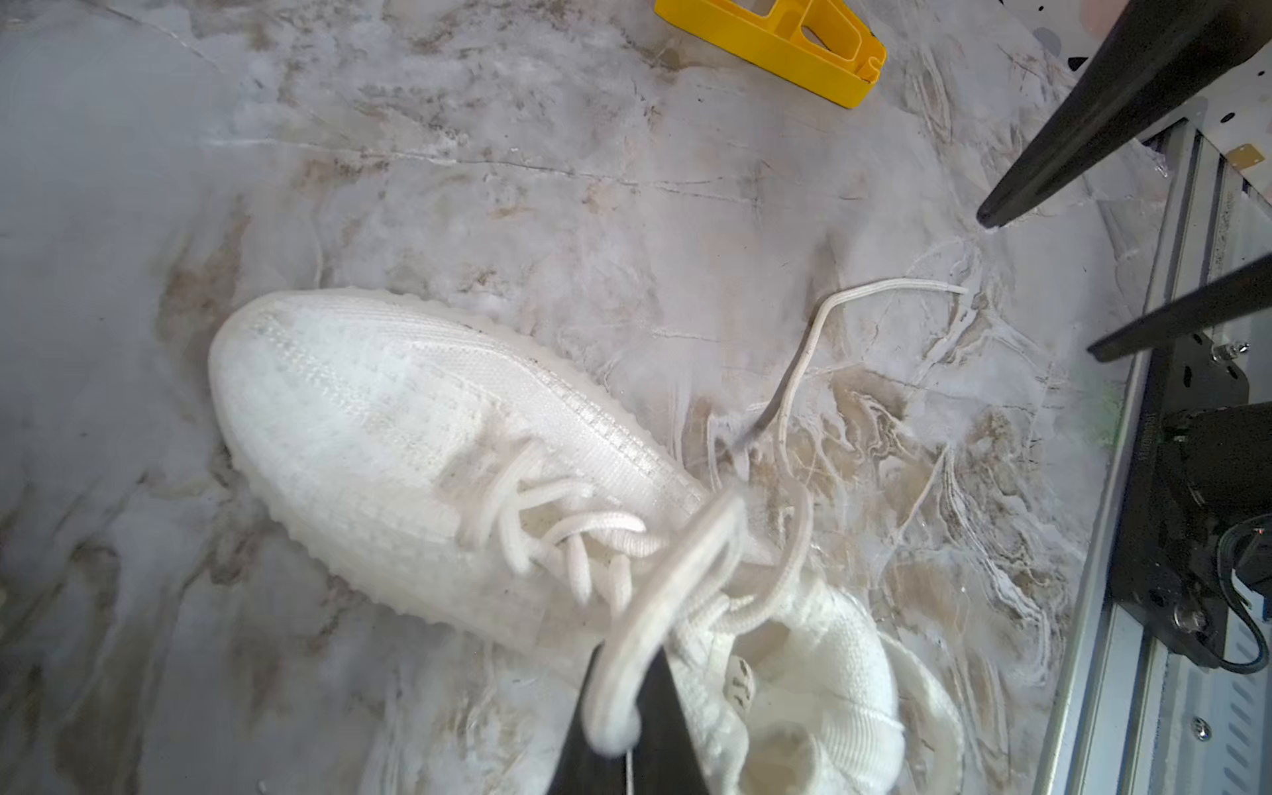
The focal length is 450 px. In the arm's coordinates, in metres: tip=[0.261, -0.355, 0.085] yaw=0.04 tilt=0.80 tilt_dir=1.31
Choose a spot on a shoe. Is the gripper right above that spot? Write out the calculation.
Shoe: pixel (417, 434)
Where the gripper would land: (572, 621)
Error right in the image ≈ -0.052 m
Error up in the image ≈ 0.051 m
Image right, in the arm's axes = (cos(yaw), sin(yaw)) = (cos(0.04), sin(0.04)) = (0.999, 0.040)
Image up, in the arm's axes = (-sin(yaw), cos(yaw)) = (-0.040, 0.999)
Move = error right · image right + error up · image up = -0.052 · (0.999, 0.040) + 0.051 · (-0.040, 0.999) = (-0.054, 0.049) m
Goal = tip + move = (0.261, -0.355) + (-0.054, 0.049) = (0.207, -0.306) m
Length of the move = √((-0.054)² + 0.049²) = 0.073 m
Lined up (within 0.02 m)? 0.073 ≥ 0.02, so no
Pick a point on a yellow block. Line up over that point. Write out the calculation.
Yellow block: pixel (837, 70)
Where the gripper would land: (572, 621)
Error right in the image ≈ 0.137 m
Error up in the image ≈ 0.263 m
Image right, in the arm's axes = (cos(yaw), sin(yaw)) = (cos(0.04), sin(0.04)) = (0.999, 0.040)
Image up, in the arm's axes = (-sin(yaw), cos(yaw)) = (-0.040, 0.999)
Move = error right · image right + error up · image up = 0.137 · (0.999, 0.040) + 0.263 · (-0.040, 0.999) = (0.126, 0.268) m
Goal = tip + move = (0.261, -0.355) + (0.126, 0.268) = (0.387, -0.087) m
Length of the move = √(0.126² + 0.268²) = 0.296 m
Lined up to begin with (within 0.02 m)? 0.296 ≥ 0.02, so no
